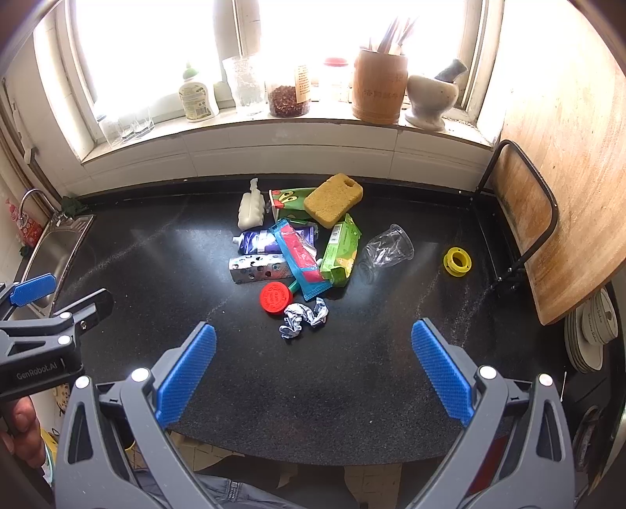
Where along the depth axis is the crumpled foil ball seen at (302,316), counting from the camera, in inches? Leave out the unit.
13.5
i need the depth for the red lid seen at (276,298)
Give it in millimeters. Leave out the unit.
362
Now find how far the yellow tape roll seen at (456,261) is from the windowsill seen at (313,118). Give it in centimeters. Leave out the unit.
38.2
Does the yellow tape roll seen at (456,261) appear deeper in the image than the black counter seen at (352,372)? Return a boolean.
True
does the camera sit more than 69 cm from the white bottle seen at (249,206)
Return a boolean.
False
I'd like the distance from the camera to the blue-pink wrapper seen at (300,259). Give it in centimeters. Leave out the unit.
37.6
